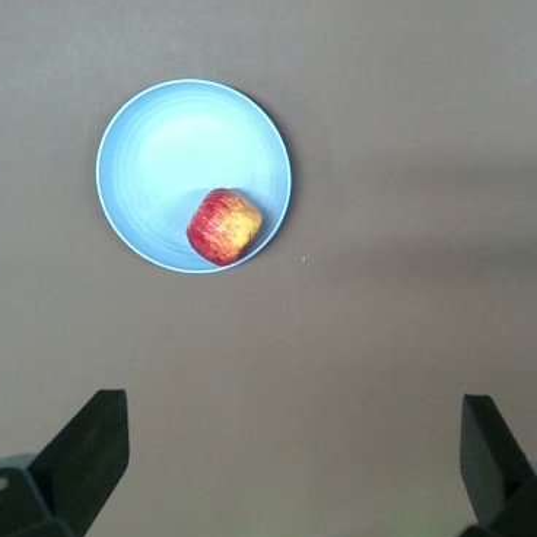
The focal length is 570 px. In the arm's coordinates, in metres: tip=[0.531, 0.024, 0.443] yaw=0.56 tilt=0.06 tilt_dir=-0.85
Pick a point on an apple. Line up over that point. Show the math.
Apple: pixel (225, 222)
Spot straight below the gripper: (318, 209)
Gap right in the image ≈ -0.086 m
Gap up in the image ≈ 0.000 m
Image right, in the arm's axes = (cos(yaw), sin(yaw)) = (cos(0.56), sin(0.56)) = (0.847, 0.531)
Image up, in the arm's axes = (-sin(yaw), cos(yaw)) = (-0.531, 0.847)
Move = gap right * image right + gap up * image up = -0.086 * (0.847, 0.531) + 0.000 * (-0.531, 0.847) = (-0.073, -0.046) m
Target = tip + move = (0.531, 0.024) + (-0.073, -0.046) = (0.458, -0.022) m
Length of the move = sqrt((-0.073)^2 + (-0.046)^2) = 0.086 m
Lined up to begin with (within 0.02 m)? 0.086 >= 0.02, so no
